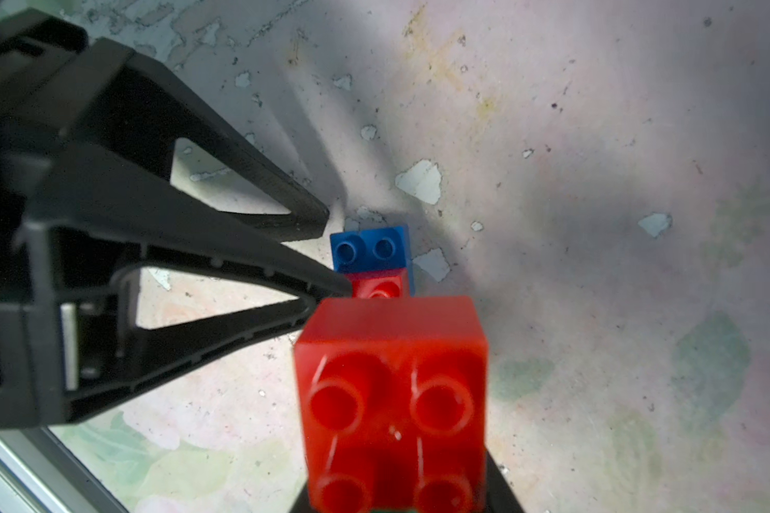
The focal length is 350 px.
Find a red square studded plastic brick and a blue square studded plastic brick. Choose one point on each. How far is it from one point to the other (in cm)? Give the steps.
Red square studded plastic brick: at (389, 357), depth ~ 6.1 cm
Blue square studded plastic brick: at (372, 249), depth ~ 14.1 cm
Offset in the image plane ~ 1.9 cm
Depth offset = 14.1 - 6.1 = 8.0 cm
Total distance = sqrt(offset in the image plane**2 + depth offset**2) = sqrt(1.9**2 + 8.0**2) = 8.2 cm
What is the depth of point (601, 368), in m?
0.157
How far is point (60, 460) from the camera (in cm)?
20.7
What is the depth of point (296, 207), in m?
0.145
